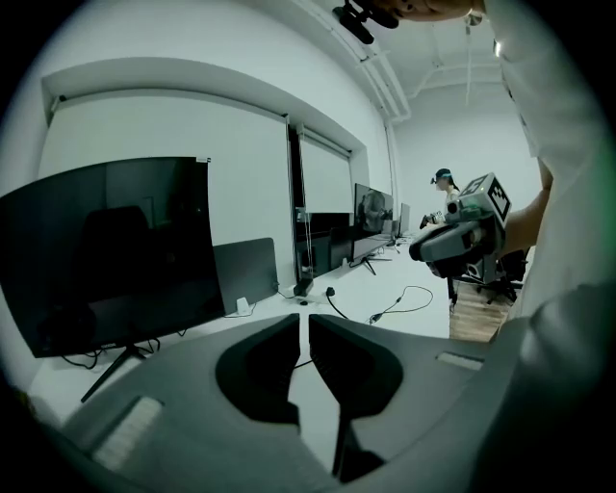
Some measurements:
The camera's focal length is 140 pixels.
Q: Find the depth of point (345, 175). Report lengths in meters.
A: Point (345, 175) sits about 1.367 meters away.
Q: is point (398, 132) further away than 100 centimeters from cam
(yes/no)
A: yes
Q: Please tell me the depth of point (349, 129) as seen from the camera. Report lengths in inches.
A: Point (349, 129) sits about 41.6 inches away.
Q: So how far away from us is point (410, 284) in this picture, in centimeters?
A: 58.8 centimeters from the camera.
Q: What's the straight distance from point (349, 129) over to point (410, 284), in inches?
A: That's roughly 50.7 inches.
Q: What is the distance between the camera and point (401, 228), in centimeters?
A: Looks like 167.1 centimeters.
